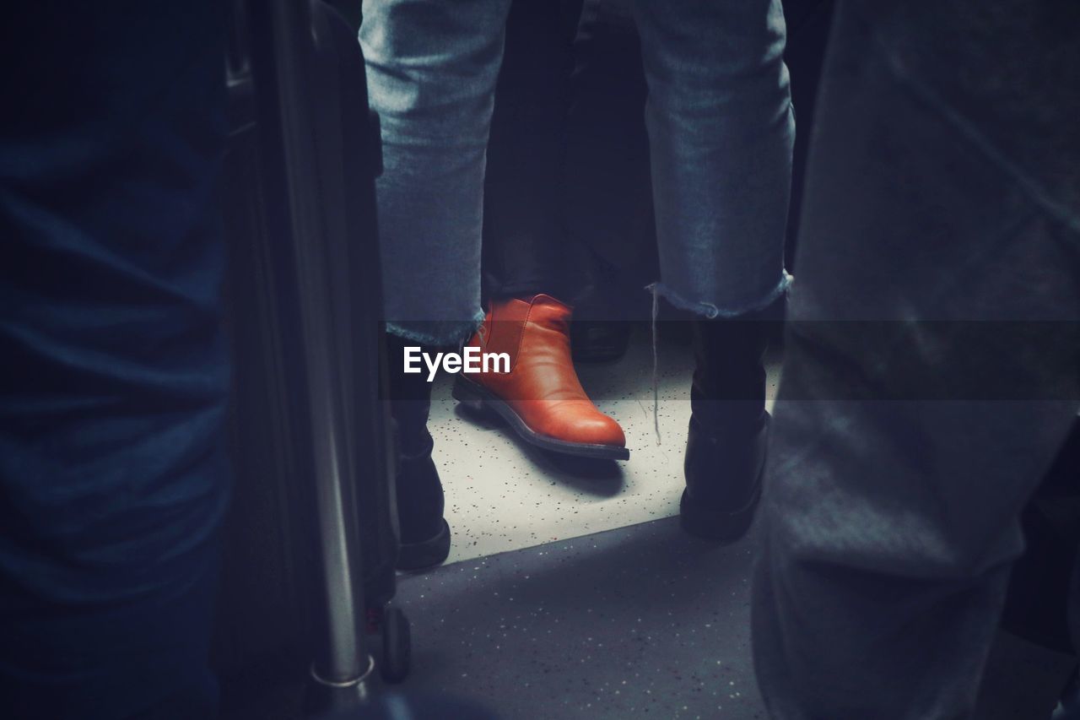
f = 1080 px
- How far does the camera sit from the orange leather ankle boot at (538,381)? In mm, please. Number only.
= 1245
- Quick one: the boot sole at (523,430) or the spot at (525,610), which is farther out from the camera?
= boot sole at (523,430)
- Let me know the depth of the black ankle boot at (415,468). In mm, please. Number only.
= 1045
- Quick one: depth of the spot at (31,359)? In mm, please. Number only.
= 603
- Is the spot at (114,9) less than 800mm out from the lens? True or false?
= True.
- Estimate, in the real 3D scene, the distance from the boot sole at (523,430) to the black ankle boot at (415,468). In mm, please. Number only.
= 215
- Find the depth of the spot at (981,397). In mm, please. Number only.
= 647
